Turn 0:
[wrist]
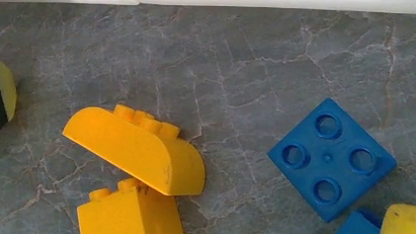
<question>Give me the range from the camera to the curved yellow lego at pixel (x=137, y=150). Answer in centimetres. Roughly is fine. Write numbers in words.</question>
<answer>sixteen centimetres</answer>
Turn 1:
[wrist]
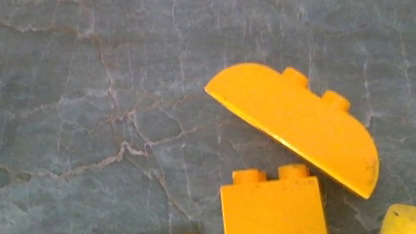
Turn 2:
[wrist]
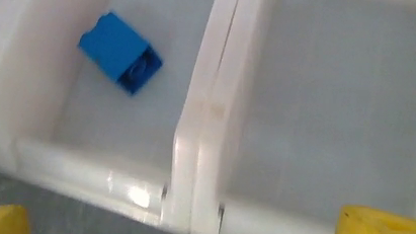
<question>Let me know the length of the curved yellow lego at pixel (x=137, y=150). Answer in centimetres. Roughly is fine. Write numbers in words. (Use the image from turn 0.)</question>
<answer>six centimetres</answer>
